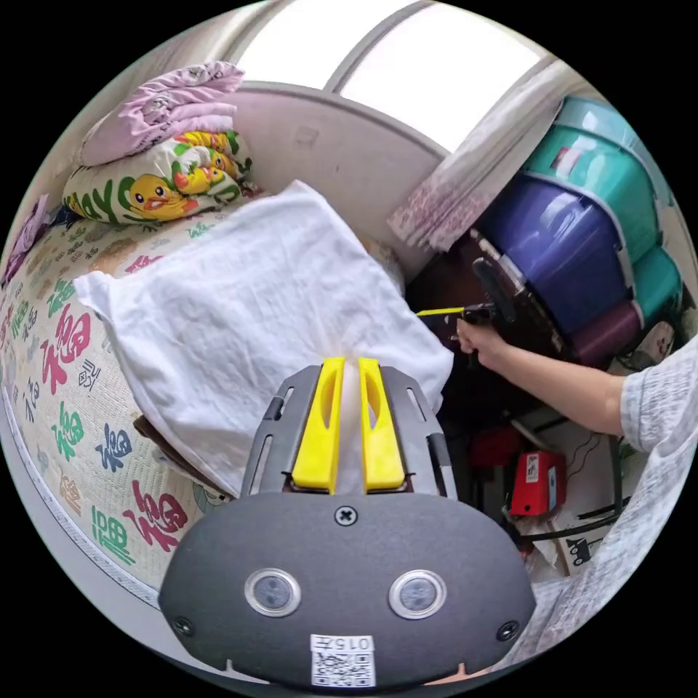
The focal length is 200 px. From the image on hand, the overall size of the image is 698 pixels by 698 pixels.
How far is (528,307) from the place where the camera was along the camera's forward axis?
346mm
